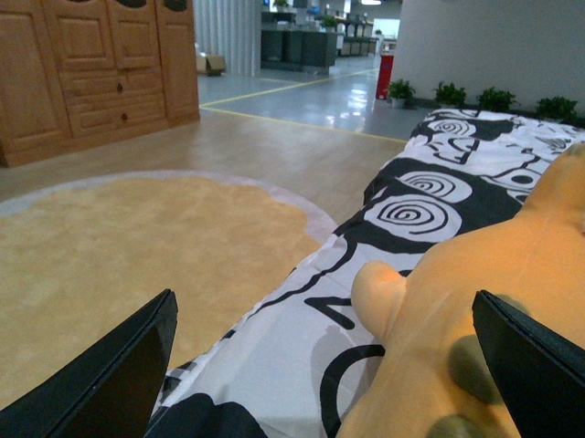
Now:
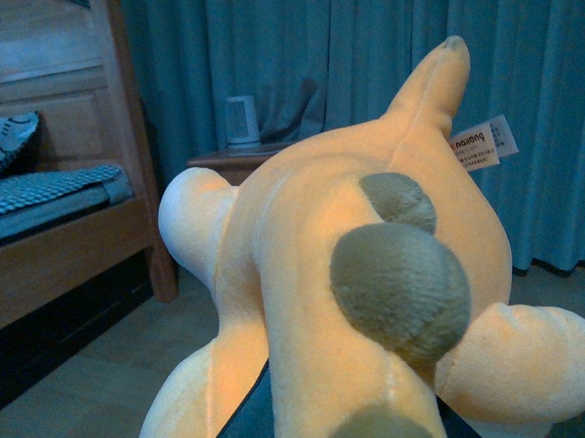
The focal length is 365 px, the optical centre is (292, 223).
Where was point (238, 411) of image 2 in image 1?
on the gripper
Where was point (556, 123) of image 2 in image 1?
out of view
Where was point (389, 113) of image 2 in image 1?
moved
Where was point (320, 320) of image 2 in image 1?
moved
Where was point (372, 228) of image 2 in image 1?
moved
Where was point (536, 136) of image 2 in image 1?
out of view
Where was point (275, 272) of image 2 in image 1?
moved
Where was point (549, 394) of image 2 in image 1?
out of view
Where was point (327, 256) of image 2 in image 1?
moved
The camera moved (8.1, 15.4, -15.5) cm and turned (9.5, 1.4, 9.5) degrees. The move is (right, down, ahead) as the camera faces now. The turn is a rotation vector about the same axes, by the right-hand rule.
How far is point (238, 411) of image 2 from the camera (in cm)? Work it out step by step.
Match in image 1: it moves with the camera, so can't triangulate
Depth ≈ 6.3 cm
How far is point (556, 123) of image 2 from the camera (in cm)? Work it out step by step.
Match in image 1: out of view, so can't triangulate
Depth ≈ 106.8 cm
